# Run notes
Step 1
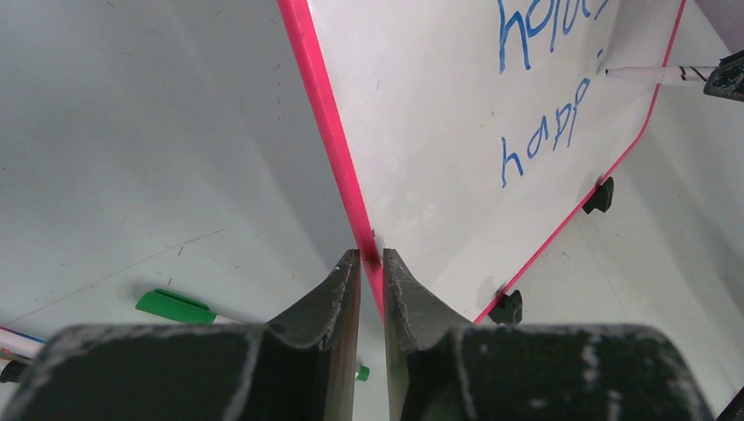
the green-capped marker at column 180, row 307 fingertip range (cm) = 15.9
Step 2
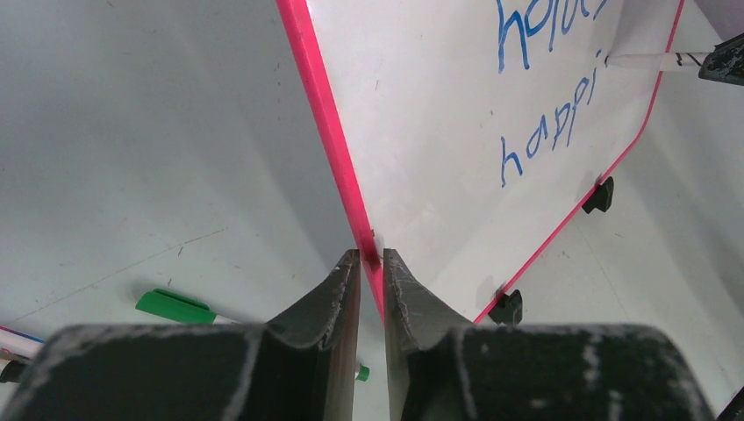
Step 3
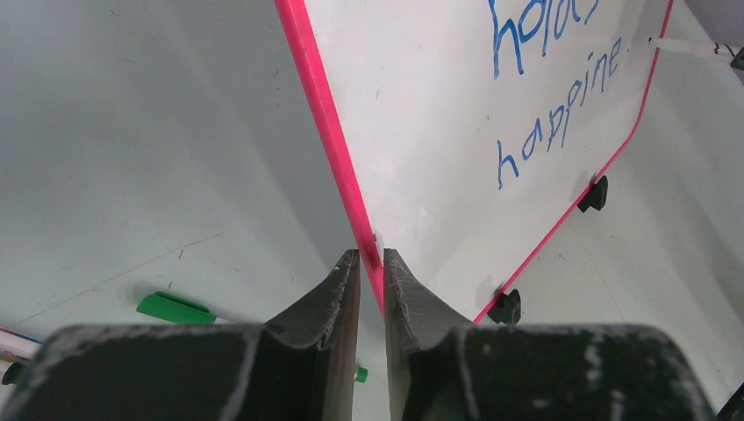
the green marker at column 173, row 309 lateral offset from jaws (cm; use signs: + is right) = -12.8
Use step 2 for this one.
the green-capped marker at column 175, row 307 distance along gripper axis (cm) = 2.6
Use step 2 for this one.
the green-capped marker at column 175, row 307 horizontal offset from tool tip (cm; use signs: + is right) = -12.6
